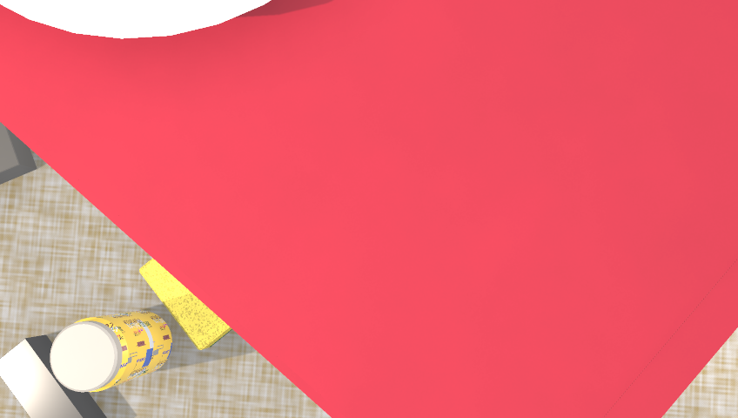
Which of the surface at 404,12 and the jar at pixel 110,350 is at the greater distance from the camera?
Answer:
the jar at pixel 110,350
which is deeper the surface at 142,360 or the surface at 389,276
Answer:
the surface at 142,360
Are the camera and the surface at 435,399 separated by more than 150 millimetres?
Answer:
yes
